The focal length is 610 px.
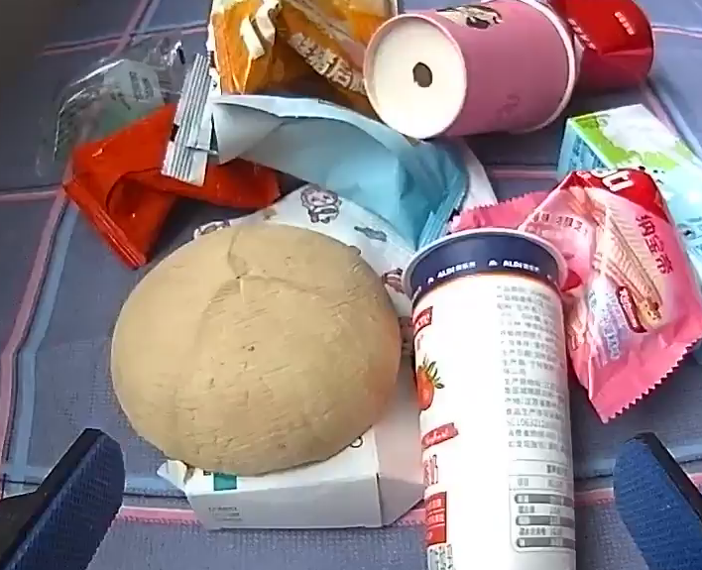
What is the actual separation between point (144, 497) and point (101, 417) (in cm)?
3.7

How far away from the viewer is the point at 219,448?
17.3cm

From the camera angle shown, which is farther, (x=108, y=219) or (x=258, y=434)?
(x=108, y=219)

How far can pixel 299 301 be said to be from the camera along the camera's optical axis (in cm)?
18.3

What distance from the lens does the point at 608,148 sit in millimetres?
249

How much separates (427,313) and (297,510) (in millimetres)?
75

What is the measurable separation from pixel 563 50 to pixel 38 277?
0.888 ft

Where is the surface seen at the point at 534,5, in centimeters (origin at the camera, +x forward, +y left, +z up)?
(26.9, -9.0, 13.8)

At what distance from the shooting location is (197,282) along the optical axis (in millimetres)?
187

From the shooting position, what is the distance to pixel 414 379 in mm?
209

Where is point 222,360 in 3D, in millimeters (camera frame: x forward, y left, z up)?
(172, 37, -22)

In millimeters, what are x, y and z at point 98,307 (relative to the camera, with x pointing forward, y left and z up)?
(245, 108, -10)

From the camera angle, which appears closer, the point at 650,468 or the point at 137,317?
the point at 650,468

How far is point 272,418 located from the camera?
0.561ft

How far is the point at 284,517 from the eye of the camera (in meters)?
0.184

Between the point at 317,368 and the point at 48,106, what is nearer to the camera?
the point at 317,368

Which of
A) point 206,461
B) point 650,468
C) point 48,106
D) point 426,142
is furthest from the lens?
point 48,106

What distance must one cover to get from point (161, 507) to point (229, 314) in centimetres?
7.7

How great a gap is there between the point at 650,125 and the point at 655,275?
107 mm

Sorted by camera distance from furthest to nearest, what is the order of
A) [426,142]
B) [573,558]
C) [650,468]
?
[426,142] → [573,558] → [650,468]

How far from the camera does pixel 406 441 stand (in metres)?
0.191

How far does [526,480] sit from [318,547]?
7.4cm

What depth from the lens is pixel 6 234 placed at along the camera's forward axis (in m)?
0.275
